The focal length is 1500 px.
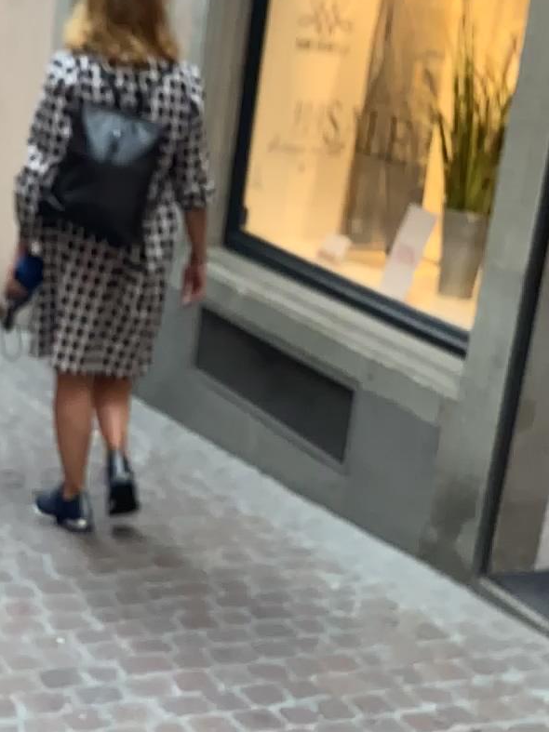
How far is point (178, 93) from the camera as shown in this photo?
3997 millimetres

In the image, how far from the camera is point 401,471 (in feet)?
14.3

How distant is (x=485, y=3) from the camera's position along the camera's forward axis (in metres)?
4.64

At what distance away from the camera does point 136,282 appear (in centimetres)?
409

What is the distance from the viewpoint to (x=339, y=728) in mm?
3169

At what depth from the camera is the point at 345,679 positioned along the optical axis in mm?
3417

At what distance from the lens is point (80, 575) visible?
3906 mm

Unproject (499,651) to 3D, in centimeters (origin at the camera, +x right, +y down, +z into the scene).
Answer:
(54, 69, 364)

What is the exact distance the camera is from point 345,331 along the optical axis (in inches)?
184

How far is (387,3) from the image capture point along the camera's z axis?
5.06 meters
